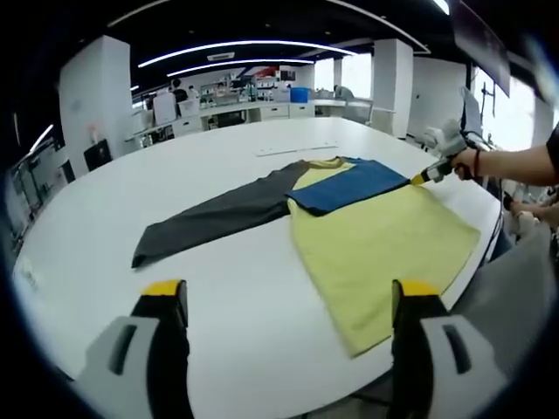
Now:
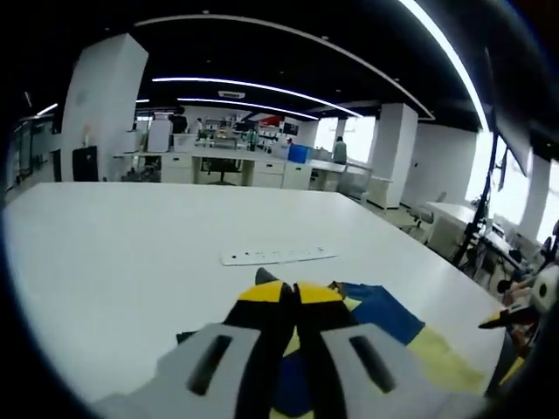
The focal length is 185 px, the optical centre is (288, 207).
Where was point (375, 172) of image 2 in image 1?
[376, 104]
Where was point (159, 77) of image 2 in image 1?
[145, 61]
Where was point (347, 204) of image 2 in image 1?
[348, 123]
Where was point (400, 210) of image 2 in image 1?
[407, 140]
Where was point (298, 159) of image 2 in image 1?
[300, 100]
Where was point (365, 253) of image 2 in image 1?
[361, 145]
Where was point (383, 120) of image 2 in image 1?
[378, 55]
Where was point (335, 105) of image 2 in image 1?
[328, 46]
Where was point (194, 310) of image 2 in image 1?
[245, 176]
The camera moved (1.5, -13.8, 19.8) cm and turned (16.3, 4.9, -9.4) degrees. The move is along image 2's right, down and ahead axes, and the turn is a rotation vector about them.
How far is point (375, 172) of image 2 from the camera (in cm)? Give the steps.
Match in image 1: (376, 104)
Lens distortion: too large to triangulate
Estimated depth ~ 411.0 cm
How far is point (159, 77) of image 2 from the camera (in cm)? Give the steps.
Match in image 1: (145, 61)
Lens distortion: too large to triangulate
Estimated depth ~ 284.3 cm
